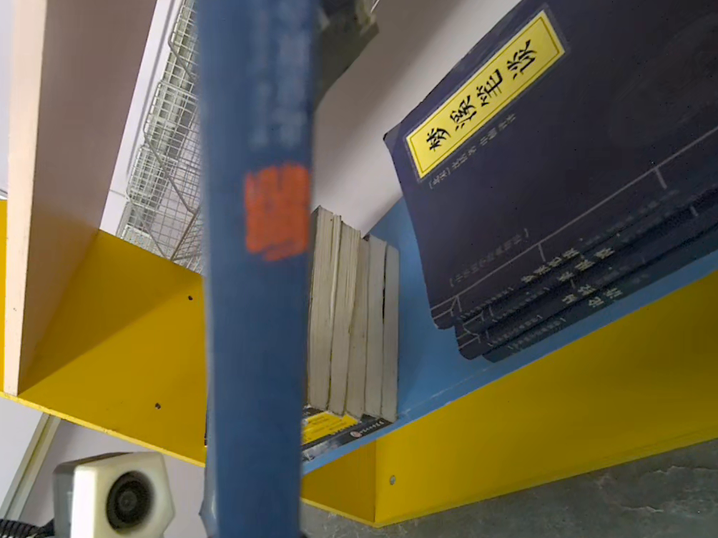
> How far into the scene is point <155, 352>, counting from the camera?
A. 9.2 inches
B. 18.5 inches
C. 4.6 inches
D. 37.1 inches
B
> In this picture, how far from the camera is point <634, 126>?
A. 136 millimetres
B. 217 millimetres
B
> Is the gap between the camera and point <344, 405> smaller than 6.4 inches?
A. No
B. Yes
A
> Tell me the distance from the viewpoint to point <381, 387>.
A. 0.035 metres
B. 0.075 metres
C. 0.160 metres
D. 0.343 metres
D
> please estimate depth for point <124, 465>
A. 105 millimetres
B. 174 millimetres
B
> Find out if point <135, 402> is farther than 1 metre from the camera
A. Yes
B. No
B
